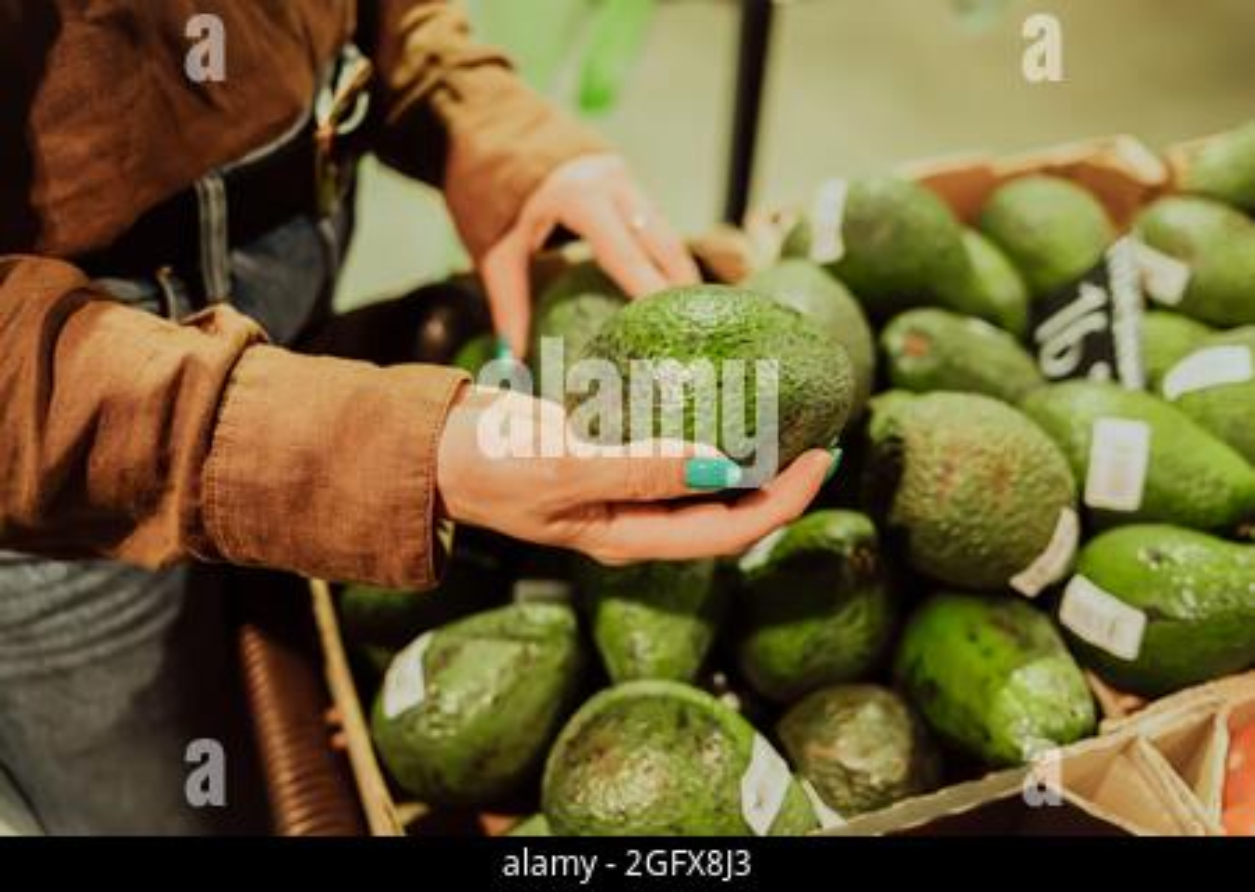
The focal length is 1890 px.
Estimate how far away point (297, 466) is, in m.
0.68
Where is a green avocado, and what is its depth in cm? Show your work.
Pixel: (667, 770)
Endpoints: (550, 756), (804, 793)
Size in the image = sqrt((804 - 550)^2 + (793 - 756)^2) = 257 px
True size ≈ 10.1 cm
Depth = focal length * true size / size in the image = 1890 * 10.1 / 257 = 74.3 cm
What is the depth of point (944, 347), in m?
0.86
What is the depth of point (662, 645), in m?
0.79
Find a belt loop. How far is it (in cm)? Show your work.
Pixel: (213, 238)
Endpoints: (210, 174), (218, 302)
Size in the image = sqrt((218 - 210)^2 + (302 - 174)^2) = 128 px
True size ≈ 5.5 cm
Depth = focal length * true size / size in the image = 1890 * 5.5 / 128 = 81.2 cm
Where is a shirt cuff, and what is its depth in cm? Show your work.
Pixel: (327, 469)
Endpoints: (204, 466), (433, 469)
Size in the image = sqrt((433 - 204)^2 + (469 - 466)^2) = 229 px
True size ≈ 8.3 cm
Depth = focal length * true size / size in the image = 1890 * 8.3 / 229 = 68.5 cm
